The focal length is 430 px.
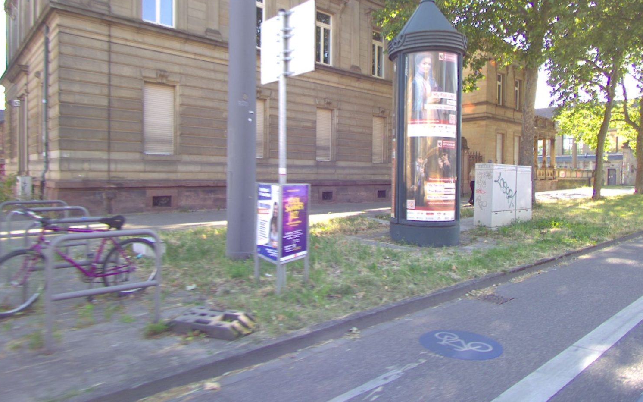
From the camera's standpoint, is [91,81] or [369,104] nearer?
[91,81]

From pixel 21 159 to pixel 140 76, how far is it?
25.9ft

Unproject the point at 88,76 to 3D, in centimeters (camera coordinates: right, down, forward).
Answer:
(-638, -327, 1142)

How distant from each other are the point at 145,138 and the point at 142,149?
0.47 metres

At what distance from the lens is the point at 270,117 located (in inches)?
613

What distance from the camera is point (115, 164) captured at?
12.1 m

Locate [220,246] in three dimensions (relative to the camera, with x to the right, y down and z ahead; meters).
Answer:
(-1.65, 0.71, 7.02)

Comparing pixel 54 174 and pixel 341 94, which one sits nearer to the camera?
pixel 54 174

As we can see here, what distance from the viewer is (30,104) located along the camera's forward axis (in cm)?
1425

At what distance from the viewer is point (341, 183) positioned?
59.4 feet

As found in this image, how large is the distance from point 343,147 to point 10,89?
14.7 meters

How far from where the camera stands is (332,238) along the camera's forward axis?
808cm

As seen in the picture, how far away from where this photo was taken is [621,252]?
29.5 feet

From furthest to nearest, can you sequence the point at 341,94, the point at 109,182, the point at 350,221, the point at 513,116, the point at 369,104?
1. the point at 513,116
2. the point at 369,104
3. the point at 341,94
4. the point at 109,182
5. the point at 350,221

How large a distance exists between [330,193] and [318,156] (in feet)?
5.19

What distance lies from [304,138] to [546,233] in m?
9.27

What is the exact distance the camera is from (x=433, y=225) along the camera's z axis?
29.2 ft

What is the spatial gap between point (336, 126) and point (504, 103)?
1519 centimetres

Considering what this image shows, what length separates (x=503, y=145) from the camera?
2845cm

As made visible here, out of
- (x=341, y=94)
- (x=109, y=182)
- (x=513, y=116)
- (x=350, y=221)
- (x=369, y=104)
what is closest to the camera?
(x=350, y=221)

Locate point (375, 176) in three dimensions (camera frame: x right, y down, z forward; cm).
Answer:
(246, -109, 1963)

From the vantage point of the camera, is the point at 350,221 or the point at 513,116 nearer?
the point at 350,221

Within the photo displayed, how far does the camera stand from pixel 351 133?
18.4 metres
